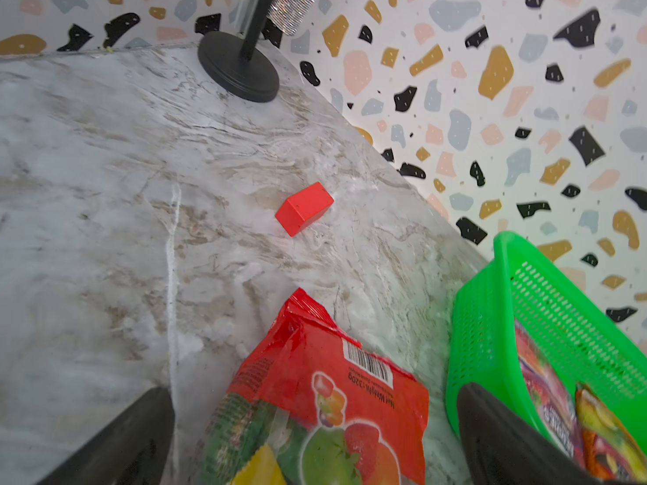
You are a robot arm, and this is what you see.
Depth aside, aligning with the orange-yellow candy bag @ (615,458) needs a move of 30.6 centimetres right and 23.7 centimetres down.
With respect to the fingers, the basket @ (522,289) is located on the right.
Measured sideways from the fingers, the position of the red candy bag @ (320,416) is 0.4 centimetres right.
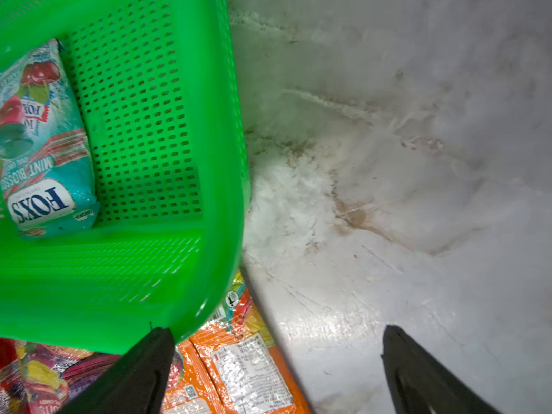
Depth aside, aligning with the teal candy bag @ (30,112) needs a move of 21.9 centimetres left and 6.5 centimetres up.
